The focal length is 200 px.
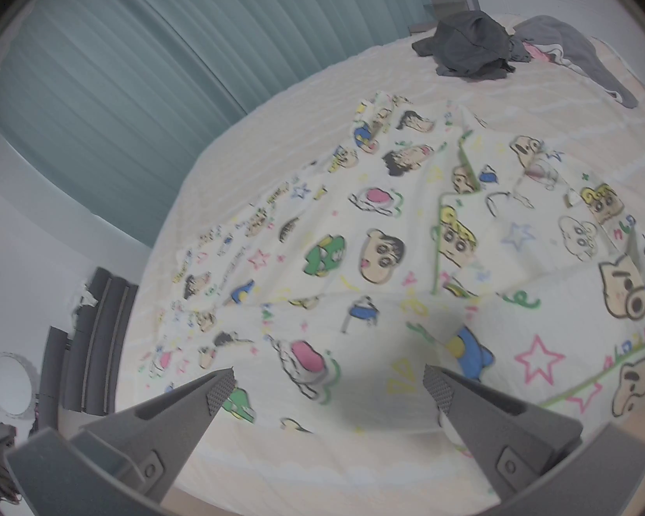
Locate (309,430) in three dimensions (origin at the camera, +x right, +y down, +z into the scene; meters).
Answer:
(-0.009, 0.118, 0.111)

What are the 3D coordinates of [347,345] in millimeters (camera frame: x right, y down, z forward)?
(17, 58, 127)

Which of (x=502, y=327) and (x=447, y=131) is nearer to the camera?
(x=502, y=327)

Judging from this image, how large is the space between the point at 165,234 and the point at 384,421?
772 millimetres

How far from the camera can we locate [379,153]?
0.782ft

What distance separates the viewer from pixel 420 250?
5.97 inches

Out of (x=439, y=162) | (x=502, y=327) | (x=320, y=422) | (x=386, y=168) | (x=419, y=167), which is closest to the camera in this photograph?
(x=502, y=327)

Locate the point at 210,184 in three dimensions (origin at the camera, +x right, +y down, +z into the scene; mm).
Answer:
(-346, -233, 562)

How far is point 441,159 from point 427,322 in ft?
0.555

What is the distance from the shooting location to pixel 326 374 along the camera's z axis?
0.126 metres

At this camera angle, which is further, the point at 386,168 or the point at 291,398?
the point at 386,168

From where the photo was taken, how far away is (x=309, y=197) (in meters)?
0.257

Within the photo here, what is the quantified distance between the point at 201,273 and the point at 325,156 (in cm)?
26.5

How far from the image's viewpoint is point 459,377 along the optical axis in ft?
0.204

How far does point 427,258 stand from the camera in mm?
144

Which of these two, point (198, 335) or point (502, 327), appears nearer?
point (502, 327)

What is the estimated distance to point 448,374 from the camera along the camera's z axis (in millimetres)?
67

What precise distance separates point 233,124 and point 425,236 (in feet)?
5.146

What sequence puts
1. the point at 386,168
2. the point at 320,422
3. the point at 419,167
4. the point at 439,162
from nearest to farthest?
the point at 320,422, the point at 439,162, the point at 419,167, the point at 386,168

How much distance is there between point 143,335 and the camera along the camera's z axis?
1.086 feet

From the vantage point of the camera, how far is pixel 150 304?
37.8 cm

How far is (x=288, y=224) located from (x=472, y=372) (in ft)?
0.767

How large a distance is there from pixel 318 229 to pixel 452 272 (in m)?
0.145
